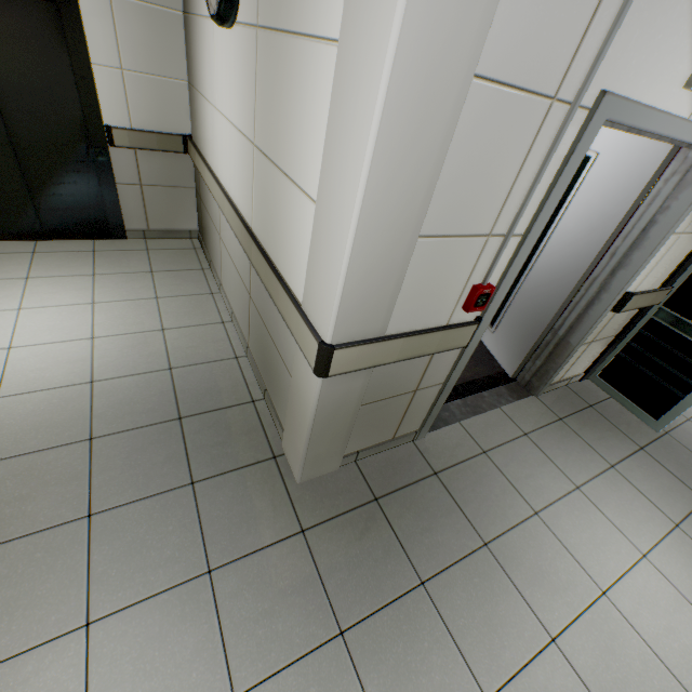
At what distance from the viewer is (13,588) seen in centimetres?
154

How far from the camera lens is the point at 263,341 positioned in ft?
8.04

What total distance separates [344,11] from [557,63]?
0.71 metres

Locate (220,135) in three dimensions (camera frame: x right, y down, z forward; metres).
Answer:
(-0.95, -1.59, 2.61)

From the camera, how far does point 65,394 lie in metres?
2.33

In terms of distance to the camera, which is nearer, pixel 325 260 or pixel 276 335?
pixel 325 260

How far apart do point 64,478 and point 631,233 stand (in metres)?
3.92

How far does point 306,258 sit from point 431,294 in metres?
0.60

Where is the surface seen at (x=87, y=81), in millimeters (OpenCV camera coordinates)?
(-2298, -2346, 3070)

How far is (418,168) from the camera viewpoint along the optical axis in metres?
1.11

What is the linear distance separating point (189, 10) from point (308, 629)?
4.42m

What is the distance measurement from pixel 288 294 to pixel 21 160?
11.8 ft

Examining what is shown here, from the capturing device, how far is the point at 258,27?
163 centimetres

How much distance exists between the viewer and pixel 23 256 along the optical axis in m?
3.38

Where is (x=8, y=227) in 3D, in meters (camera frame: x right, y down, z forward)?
(-3.49, -1.22, 3.57)

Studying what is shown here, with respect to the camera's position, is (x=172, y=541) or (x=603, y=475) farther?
(x=603, y=475)

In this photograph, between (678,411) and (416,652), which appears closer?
(416,652)

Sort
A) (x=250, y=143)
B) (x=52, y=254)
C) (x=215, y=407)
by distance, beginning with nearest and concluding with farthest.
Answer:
(x=250, y=143) → (x=215, y=407) → (x=52, y=254)

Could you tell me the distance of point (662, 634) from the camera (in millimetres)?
1926

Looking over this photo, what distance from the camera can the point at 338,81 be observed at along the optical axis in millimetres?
1075

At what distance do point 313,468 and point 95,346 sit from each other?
199cm

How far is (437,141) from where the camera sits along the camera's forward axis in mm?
1076

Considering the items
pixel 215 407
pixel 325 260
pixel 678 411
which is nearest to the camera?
pixel 325 260
